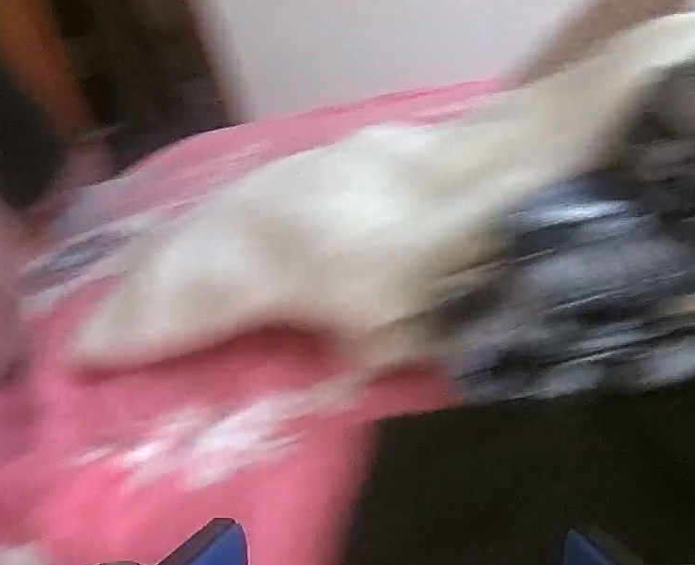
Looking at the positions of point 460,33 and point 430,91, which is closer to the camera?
point 430,91

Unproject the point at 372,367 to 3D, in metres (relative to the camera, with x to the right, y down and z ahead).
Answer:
(0.012, 0.039, 0.326)

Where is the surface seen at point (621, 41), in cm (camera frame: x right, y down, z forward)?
(14.8, -13.8, 35.8)

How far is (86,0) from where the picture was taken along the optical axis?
2392 millimetres

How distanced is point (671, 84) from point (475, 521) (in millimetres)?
211

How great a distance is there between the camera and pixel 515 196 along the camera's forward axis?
0.318 meters

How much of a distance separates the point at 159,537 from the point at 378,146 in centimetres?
25.5

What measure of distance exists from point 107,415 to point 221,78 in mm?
1590

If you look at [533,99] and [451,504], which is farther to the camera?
[533,99]

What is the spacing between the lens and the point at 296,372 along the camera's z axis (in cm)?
34.9

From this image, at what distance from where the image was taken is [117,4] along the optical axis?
233.1 cm

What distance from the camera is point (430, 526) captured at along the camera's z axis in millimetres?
236

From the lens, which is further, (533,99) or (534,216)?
(533,99)

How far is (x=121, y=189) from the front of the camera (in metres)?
0.870

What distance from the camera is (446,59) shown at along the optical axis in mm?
1589

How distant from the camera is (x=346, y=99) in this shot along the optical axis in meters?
1.722

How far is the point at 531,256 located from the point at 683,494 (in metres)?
0.112

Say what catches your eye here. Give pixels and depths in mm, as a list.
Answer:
- cream sweater (328, 241): 354 mm
- pink bed blanket (215, 466): 307 mm
